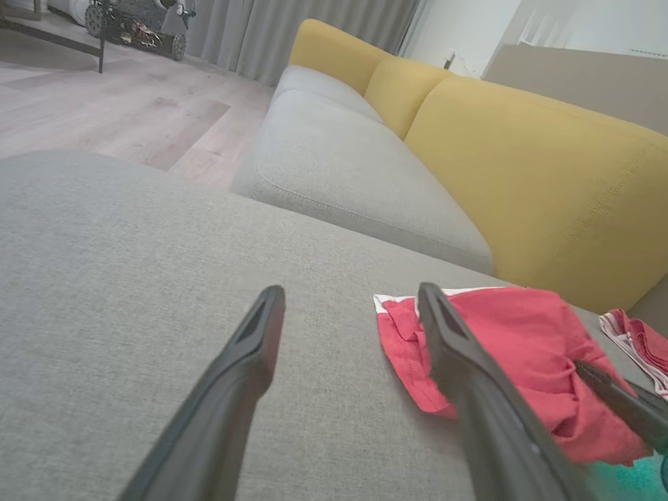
Tell me how far into the scene the garment at <515, 348> sits, measured from the camera. Report lengths in cm. Tell me briefly.
I'd estimate 25.9 centimeters.
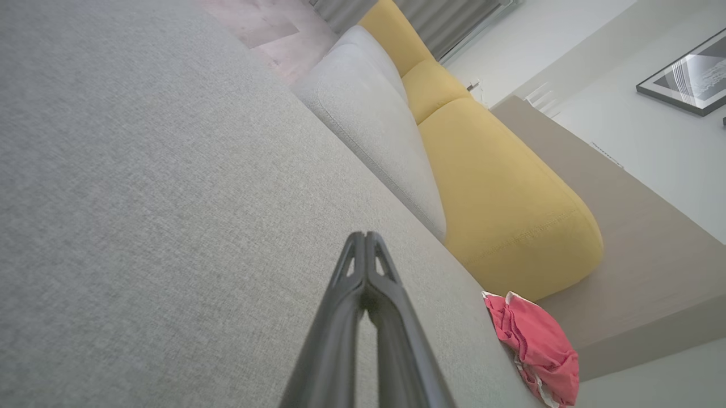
Tell me how far into the scene the garment at <533, 339> sits, measured from the camera. Report lengths in cm. Tell me briefly.
I'd estimate 47.2 centimeters.
